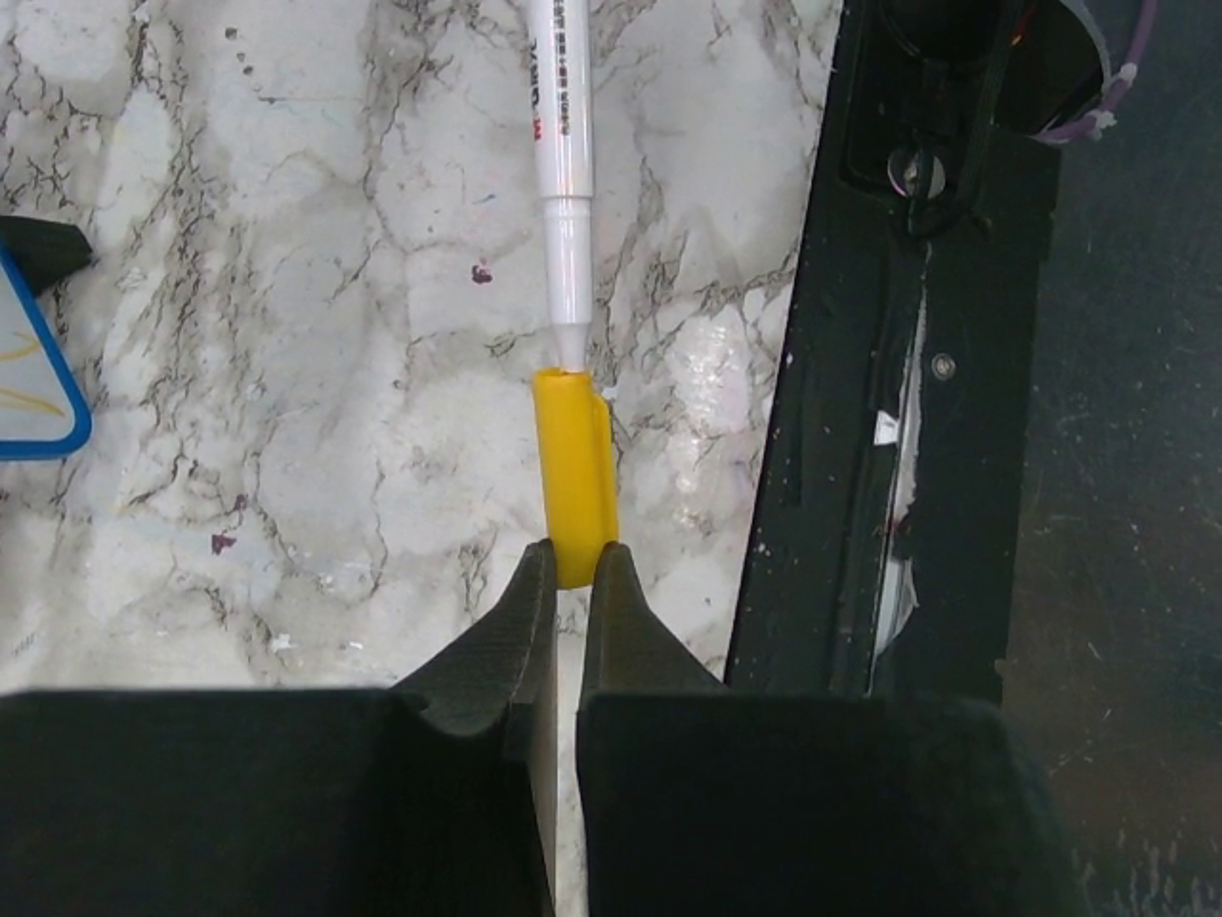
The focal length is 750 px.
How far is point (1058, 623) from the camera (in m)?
0.338
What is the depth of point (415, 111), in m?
0.335
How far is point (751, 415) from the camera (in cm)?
33.4
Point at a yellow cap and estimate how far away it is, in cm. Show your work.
Pixel: (569, 415)
Endpoints: (544, 480), (614, 473)
Span in pixels = sqrt((614 - 544)^2 + (480 - 473)^2) = 70 px
Actual span: about 1.3 cm
Depth = focal length * actual span / span in pixels = 750 * 1.3 / 70 = 13.9 cm
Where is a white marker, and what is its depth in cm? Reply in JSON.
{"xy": [575, 132], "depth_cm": 12.1}
